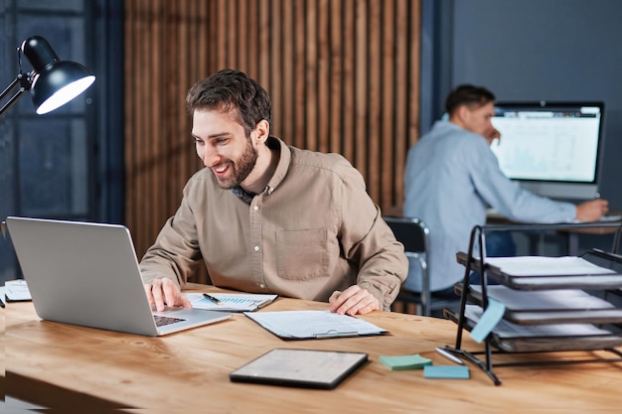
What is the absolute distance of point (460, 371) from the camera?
1.60 metres

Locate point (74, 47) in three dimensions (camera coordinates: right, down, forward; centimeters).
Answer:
(-152, -102, 571)

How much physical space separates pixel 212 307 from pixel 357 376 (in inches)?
28.1

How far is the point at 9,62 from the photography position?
525 centimetres

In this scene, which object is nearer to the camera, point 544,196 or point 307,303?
point 307,303

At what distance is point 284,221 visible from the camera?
8.52 ft

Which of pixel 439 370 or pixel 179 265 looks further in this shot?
pixel 179 265

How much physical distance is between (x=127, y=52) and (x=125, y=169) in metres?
0.80

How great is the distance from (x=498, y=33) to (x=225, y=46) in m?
1.80

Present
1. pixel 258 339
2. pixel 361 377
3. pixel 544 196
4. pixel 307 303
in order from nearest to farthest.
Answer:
pixel 361 377, pixel 258 339, pixel 307 303, pixel 544 196

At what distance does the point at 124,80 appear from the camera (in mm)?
6086

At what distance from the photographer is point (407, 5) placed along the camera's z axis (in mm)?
5086

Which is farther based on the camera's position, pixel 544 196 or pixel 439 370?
pixel 544 196

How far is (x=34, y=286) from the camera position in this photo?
208cm

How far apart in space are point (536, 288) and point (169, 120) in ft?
15.6

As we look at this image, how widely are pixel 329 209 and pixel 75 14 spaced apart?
3.67 meters

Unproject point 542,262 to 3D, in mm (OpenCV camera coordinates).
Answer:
(456, 110, 1764)

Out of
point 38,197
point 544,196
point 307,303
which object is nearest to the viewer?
point 307,303

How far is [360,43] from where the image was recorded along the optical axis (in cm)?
521

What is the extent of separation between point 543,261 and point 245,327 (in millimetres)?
669

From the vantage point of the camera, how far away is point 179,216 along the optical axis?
9.02 ft

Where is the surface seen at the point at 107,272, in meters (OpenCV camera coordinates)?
(-0.43, 0.14, 1.89)

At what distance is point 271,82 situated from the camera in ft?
18.5
